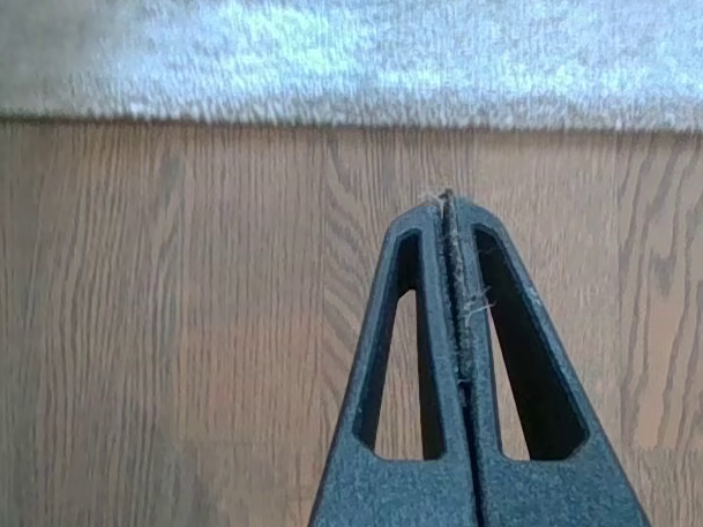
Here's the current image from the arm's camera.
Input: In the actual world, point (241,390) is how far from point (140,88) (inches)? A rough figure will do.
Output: 11 in
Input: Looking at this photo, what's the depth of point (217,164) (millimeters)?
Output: 639 mm
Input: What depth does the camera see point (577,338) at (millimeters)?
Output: 609 mm
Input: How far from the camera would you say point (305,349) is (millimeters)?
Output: 621 mm
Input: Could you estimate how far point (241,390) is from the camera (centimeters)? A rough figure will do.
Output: 62 cm
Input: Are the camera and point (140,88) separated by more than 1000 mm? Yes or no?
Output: No
